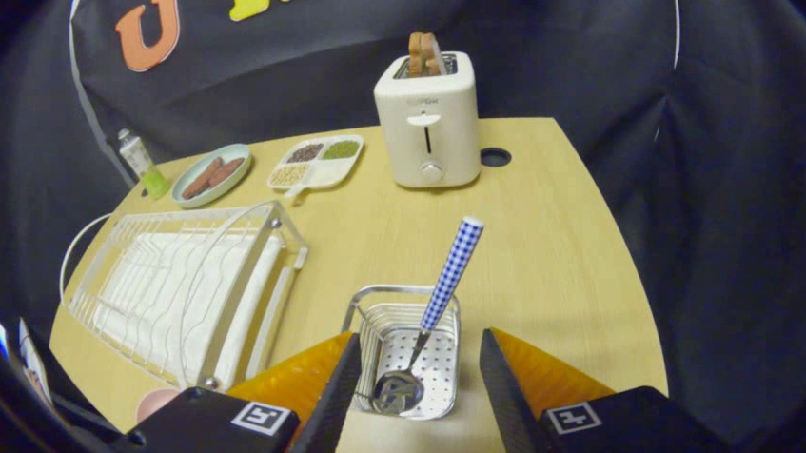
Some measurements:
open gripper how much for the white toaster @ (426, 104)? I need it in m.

0.112 metres.

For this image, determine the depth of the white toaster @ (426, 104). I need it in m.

0.313 metres.

